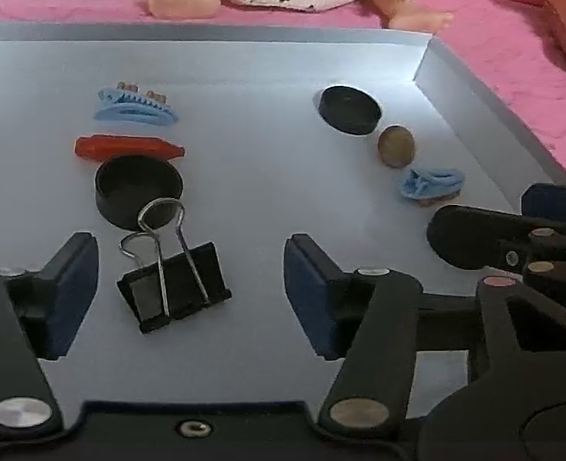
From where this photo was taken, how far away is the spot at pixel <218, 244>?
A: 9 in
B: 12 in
A
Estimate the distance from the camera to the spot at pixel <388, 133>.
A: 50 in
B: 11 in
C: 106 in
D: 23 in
B
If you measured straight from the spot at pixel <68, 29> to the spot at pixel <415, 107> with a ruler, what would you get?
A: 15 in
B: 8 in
B
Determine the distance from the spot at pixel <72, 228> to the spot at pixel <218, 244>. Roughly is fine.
2 in
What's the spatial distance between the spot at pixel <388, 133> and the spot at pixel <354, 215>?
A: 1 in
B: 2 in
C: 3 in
B
